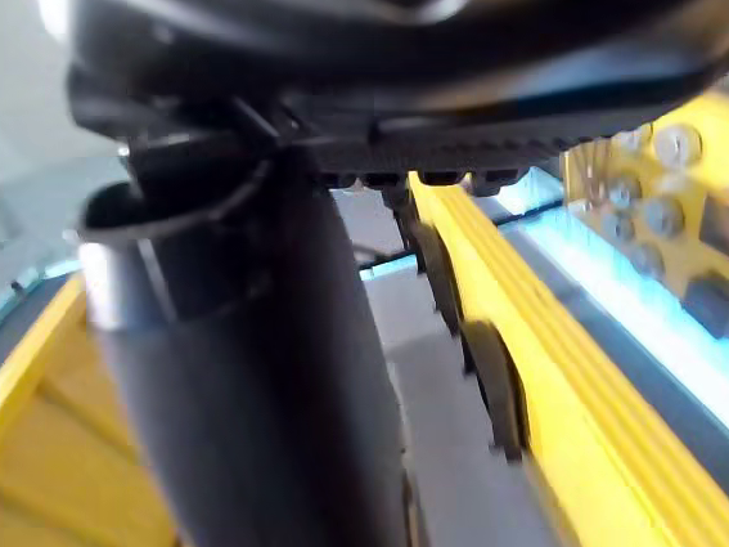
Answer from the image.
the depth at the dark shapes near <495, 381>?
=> 45.2 centimeters.
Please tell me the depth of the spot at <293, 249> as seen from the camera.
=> 5.4 centimeters.
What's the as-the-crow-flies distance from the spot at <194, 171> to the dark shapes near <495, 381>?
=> 46.0 centimeters.
